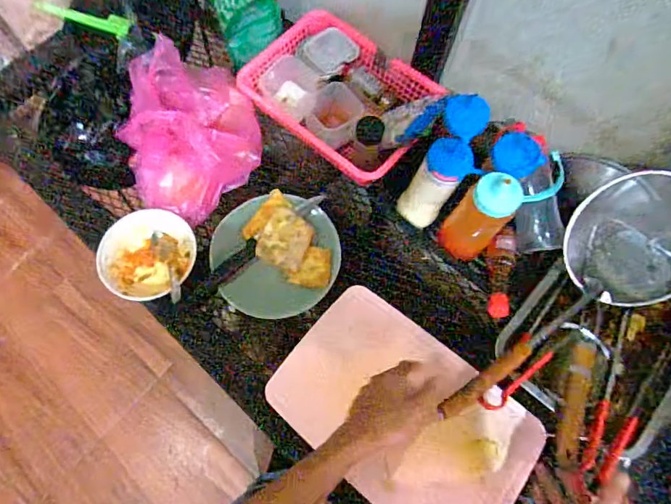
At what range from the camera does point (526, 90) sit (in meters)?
0.665

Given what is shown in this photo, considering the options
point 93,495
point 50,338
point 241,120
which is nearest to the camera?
point 241,120

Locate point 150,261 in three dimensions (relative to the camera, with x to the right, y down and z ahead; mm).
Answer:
(-307, 14, 687)

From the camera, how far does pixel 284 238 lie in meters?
0.678

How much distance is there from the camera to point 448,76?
718 mm

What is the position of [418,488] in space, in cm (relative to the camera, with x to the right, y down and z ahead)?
(11.0, 32.3, 59.9)

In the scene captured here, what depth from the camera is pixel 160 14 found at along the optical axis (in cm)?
81.2

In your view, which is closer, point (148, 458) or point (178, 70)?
point (178, 70)

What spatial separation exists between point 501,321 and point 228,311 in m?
0.402

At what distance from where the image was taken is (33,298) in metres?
1.447

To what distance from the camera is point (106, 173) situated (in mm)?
707

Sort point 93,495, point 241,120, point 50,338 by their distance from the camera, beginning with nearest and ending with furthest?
point 241,120 → point 93,495 → point 50,338

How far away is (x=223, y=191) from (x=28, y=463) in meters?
1.252

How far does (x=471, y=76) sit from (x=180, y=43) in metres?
0.551

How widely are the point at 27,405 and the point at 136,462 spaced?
43.1cm

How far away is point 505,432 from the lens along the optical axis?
24.60 inches

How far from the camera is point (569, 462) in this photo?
0.538m

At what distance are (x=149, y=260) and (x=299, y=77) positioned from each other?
0.406 meters

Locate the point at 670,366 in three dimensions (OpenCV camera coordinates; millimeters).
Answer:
(456, 157, 629)

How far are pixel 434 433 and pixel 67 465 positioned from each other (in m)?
1.262

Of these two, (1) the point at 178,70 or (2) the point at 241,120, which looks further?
(2) the point at 241,120

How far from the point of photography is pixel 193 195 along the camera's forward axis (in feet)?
2.281

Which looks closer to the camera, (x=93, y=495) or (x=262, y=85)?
(x=262, y=85)
